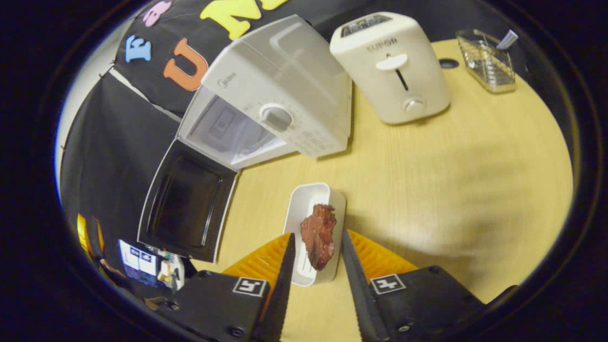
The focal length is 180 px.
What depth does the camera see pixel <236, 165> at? I'd say 19 inches.
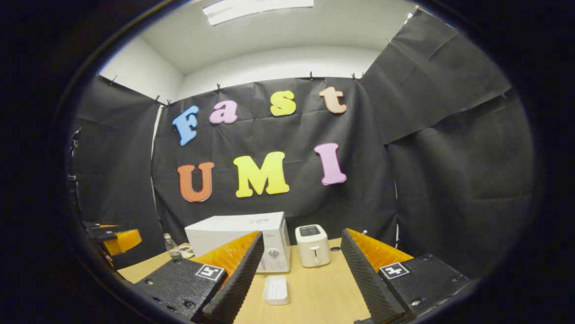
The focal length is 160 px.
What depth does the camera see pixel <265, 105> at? I'd say 46 inches.
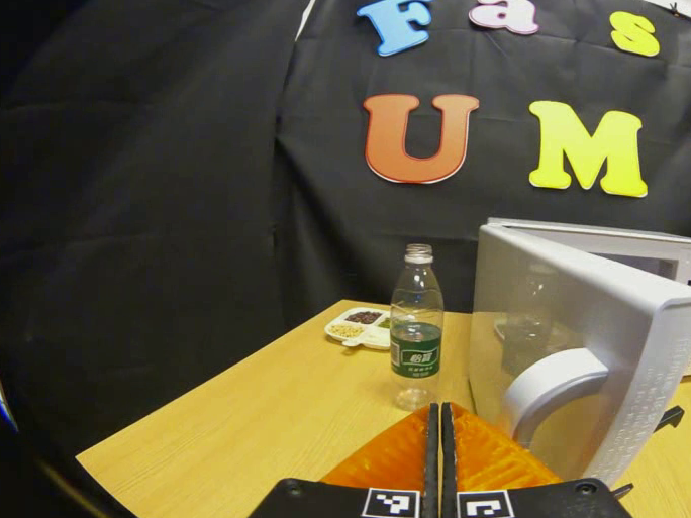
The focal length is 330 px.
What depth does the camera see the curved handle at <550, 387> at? I'd say 4 inches.
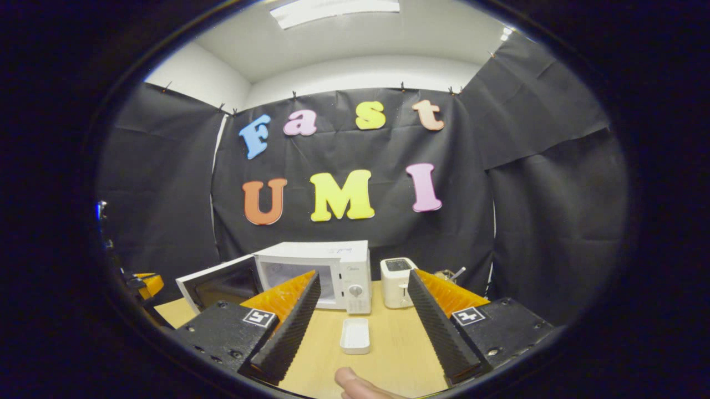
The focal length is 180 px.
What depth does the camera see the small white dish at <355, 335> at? I'd say 13 inches.
